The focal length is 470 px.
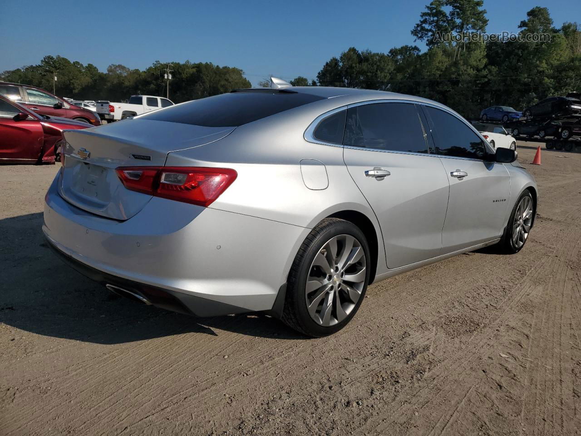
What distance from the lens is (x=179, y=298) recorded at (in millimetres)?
2482

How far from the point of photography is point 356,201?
309 centimetres

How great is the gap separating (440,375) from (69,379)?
2.08m

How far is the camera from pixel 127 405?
7.68 feet

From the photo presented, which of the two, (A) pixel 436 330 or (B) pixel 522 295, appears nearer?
(A) pixel 436 330

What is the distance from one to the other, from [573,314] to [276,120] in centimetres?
283

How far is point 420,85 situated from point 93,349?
70.6 meters

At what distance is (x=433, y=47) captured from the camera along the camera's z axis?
7869 centimetres

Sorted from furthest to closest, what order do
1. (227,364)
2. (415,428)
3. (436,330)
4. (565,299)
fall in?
(565,299)
(436,330)
(227,364)
(415,428)

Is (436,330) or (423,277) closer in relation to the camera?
(436,330)

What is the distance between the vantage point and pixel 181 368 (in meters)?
2.71

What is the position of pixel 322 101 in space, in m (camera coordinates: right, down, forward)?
(0.22, -0.81, 3.30)

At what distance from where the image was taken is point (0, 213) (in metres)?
5.57

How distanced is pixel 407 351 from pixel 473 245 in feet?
6.28

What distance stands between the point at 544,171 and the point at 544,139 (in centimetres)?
1677

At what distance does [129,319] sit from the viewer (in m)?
3.26

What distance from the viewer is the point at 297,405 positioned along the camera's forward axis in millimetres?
2416

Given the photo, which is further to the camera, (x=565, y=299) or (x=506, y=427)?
(x=565, y=299)

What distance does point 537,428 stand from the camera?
2.34 meters

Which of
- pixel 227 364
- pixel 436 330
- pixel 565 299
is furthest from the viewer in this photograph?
pixel 565 299

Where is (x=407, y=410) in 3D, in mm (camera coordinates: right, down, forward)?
(603, 988, 2420)

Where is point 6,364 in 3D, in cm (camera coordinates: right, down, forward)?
(-158, 82, 262)

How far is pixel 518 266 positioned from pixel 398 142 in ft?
7.54
